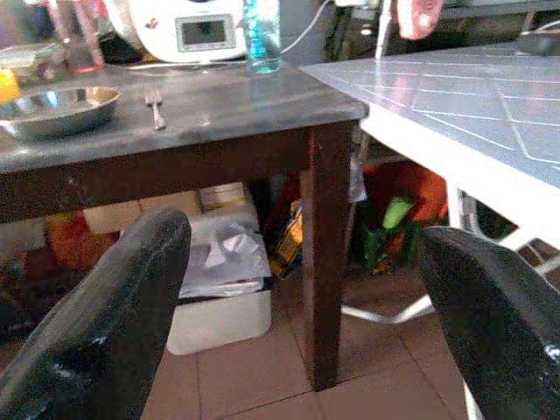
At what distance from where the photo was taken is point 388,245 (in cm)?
110.7

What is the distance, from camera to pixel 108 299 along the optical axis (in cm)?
6.2

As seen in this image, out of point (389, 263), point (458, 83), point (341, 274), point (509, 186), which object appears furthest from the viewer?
point (389, 263)

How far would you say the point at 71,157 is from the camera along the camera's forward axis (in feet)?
1.353

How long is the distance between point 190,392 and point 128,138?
741 mm

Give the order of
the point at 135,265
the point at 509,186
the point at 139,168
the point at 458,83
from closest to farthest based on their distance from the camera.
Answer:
the point at 135,265 → the point at 509,186 → the point at 139,168 → the point at 458,83

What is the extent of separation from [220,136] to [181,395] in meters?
0.753

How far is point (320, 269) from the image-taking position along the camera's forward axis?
26.02 inches

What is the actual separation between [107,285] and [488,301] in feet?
0.245

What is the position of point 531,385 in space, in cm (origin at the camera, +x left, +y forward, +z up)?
(-4.3, 6.0, -3.1)

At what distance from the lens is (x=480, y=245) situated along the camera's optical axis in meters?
0.082

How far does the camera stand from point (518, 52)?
2.424 feet

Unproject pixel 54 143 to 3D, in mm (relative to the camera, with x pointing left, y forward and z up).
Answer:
(277, 424, 75)

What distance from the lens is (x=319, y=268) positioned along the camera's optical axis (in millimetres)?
659

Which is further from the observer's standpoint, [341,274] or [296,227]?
[296,227]

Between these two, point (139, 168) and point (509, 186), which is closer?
point (509, 186)

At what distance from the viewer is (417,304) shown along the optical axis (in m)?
0.792

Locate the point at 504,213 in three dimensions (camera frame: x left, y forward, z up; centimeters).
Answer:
(-19.5, 31.2, -0.6)

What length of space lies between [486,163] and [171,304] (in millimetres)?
324

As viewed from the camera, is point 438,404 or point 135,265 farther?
point 438,404

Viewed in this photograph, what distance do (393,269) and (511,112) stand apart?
32.45 inches

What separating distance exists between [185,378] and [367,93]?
2.770 ft

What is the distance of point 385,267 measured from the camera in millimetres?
1145
